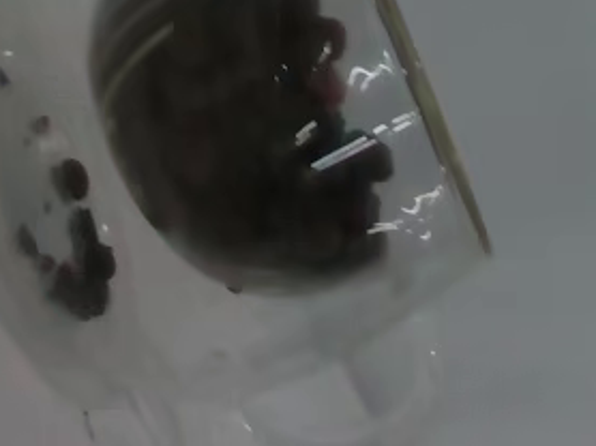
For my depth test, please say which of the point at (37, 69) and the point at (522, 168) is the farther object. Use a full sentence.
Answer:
Given the point at (37, 69) and the point at (522, 168), the farther one from the lens is the point at (522, 168).
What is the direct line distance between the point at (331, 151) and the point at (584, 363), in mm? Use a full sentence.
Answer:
The direct distance between the point at (331, 151) and the point at (584, 363) works out to 455 millimetres.
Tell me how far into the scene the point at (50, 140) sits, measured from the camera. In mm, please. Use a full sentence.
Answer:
Seen from the camera, the point at (50, 140) lies at a depth of 251 millimetres.
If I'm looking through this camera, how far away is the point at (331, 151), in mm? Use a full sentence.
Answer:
The camera is separated from the point at (331, 151) by 205 millimetres.
